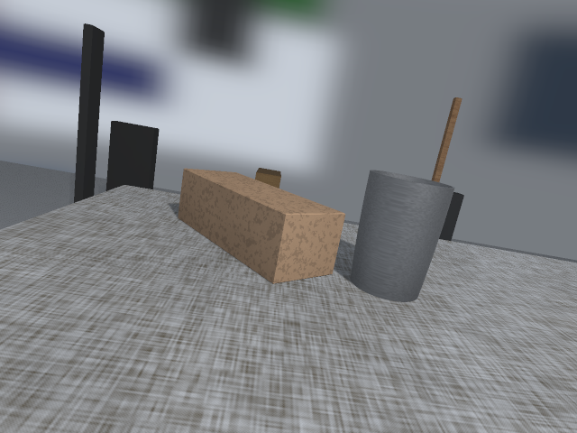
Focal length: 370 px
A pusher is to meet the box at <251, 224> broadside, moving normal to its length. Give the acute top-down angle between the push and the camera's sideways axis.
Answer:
42°
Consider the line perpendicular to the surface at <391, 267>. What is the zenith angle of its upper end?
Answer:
86°
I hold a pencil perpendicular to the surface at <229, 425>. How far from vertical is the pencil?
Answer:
0°
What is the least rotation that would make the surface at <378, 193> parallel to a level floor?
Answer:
89°
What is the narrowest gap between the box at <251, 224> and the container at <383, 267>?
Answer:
0.5 in
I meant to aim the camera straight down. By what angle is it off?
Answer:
77°
